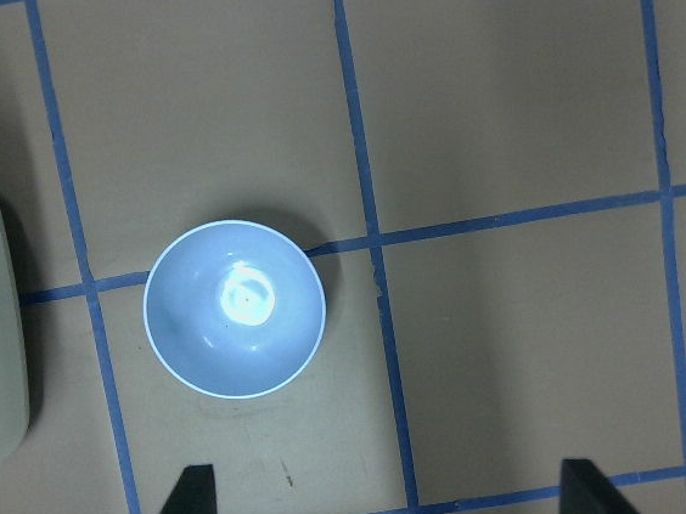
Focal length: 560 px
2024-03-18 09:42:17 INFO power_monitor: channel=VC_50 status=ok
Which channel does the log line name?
VC_50

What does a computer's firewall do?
Filters network traffic

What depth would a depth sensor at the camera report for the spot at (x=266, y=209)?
roughly 47.5 cm

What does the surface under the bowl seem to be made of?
Tiles, perhaps ceramic

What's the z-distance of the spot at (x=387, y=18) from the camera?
roughly 46.3 cm

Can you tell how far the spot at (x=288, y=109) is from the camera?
roughly 46.8 cm

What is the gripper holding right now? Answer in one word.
Nothing

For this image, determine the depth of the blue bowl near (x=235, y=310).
roughly 47.5 cm

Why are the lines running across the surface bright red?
The lines aren't red; they are dark blue.

